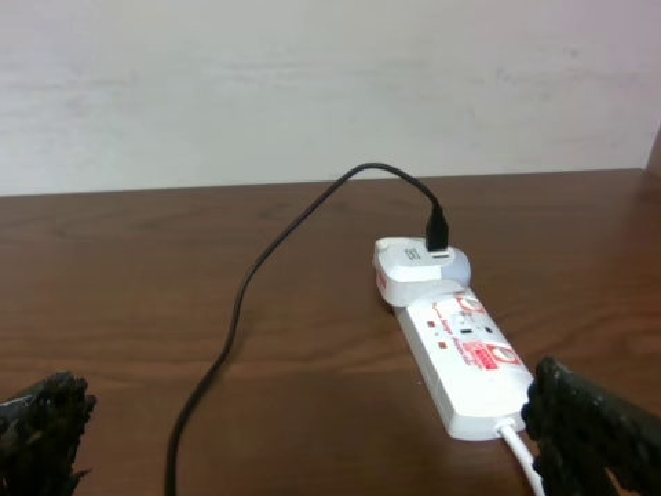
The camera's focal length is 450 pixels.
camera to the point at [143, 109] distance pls Close to 54 centimetres.
